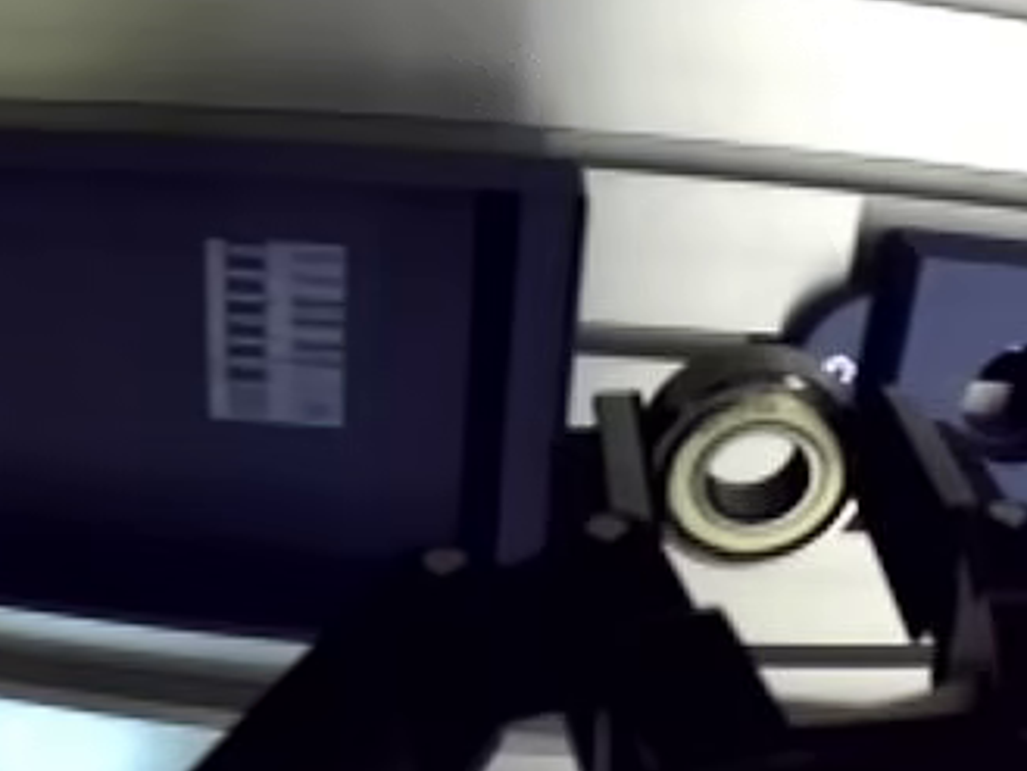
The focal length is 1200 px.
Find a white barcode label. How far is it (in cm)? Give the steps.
Pixel: (279, 279)
Endpoints: (210, 333), (344, 333)
Size in pixels = 344 - 210 = 134 px
True size ~ 3.5 cm
Depth = focal length * true size / size in pixels = 1200 * 3.5 / 134 = 31.3 cm
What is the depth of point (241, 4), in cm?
27.7
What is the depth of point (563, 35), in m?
0.282
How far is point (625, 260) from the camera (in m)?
0.304
